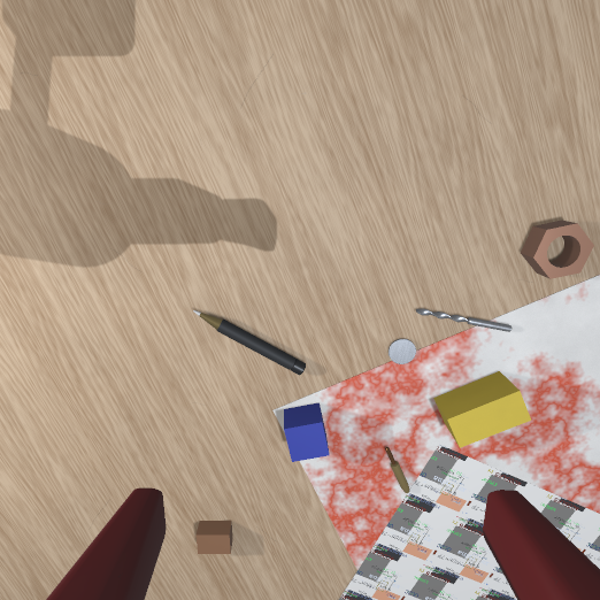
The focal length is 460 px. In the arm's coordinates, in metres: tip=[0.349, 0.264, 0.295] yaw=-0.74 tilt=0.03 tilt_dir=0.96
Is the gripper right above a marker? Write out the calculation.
Marker: at (254, 343)
Going straight down, the gripper lands at: (297, 275)
Offset right in the image ≈ -0.035 m
Offset up in the image ≈ -0.054 m
Image right, in the arm's axes = (cos(yaw), sin(yaw)) = (cos(-0.74), sin(-0.74)) = (0.738, -0.674)
Image up, in the arm's axes = (-sin(yaw), cos(yaw)) = (0.674, 0.738)
Move = offset right * image right + offset up * image up = -0.035 * (0.738, -0.674) + (-0.054) * (0.674, 0.738) = (-0.062, -0.016) m
Goal = tip + move = (0.349, 0.264) + (-0.062, -0.016) = (0.287, 0.248) m
Length of the move = sqrt((-0.062)^2 + (-0.016)^2) = 0.064 m
Lined up (within 0.02 m)? 0.064 >= 0.02, so no
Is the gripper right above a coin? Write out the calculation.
Coin: at (401, 351)
Going straight down, the gripper lands at: (297, 275)
Offset right in the image ≈ 0.089 m
Offset up in the image ≈ -0.065 m
Image right, in the arm's axes = (cos(yaw), sin(yaw)) = (cos(-0.74), sin(-0.74)) = (0.738, -0.674)
Image up, in the arm's axes = (-sin(yaw), cos(yaw)) = (0.674, 0.738)
Move = offset right * image right + offset up * image up = 0.089 * (0.738, -0.674) + (-0.065) * (0.674, 0.738) = (0.022, -0.108) m
Goal = tip + move = (0.349, 0.264) + (0.022, -0.108) = (0.371, 0.156) m
Length of the move = sqrt(0.022^2 + (-0.108)^2) = 0.110 m
Lined up (within 0.02 m)? 0.110 >= 0.02, so no
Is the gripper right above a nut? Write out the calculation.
Nut: at (569, 254)
Going straight down, the gripper lands at: (297, 275)
Offset right in the image ≈ 0.211 m
Offset up in the image ≈ 0.018 m
Image right, in the arm's axes = (cos(yaw), sin(yaw)) = (cos(-0.74), sin(-0.74)) = (0.738, -0.674)
Image up, in the arm's axes = (-sin(yaw), cos(yaw)) = (0.674, 0.738)
Move = offset right * image right + offset up * image up = 0.211 * (0.738, -0.674) + 0.018 * (0.674, 0.738) = (0.168, -0.129) m
Goal = tip + move = (0.349, 0.264) + (0.168, -0.129) = (0.517, 0.135) m
Length of the move = sqrt(0.168^2 + (-0.129)^2) = 0.212 m
Lined up (within 0.02 m)? 0.212 >= 0.02, so no
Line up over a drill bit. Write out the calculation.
Drill bit: at (468, 321)
Going straight down, the gripper lands at: (297, 275)
Offset right in the image ≈ 0.140 m
Offset up in the image ≈ -0.037 m
Image right, in the arm's axes = (cos(yaw), sin(yaw)) = (cos(-0.74), sin(-0.74)) = (0.738, -0.674)
Image up, in the arm's axes = (-sin(yaw), cos(yaw)) = (0.674, 0.738)
Move = offset right * image right + offset up * image up = 0.140 * (0.738, -0.674) + (-0.037) * (0.674, 0.738) = (0.078, -0.122) m
Goal = tip + move = (0.349, 0.264) + (0.078, -0.122) = (0.427, 0.142) m
Length of the move = sqrt(0.078^2 + (-0.122)^2) = 0.145 m
Lined up before the move (within 0.02 m)? 0.145 >= 0.02, so no
